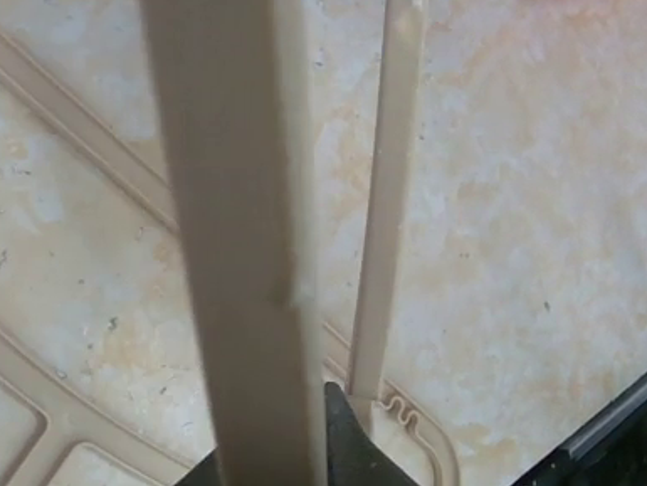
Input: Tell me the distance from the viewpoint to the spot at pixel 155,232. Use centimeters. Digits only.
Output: 33
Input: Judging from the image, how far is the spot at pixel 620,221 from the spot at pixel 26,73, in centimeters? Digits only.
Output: 41
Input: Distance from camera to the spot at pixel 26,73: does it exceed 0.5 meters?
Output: no
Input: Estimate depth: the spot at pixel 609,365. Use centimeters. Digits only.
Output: 50
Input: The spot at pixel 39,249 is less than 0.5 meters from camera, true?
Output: yes
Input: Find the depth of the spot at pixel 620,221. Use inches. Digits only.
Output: 21
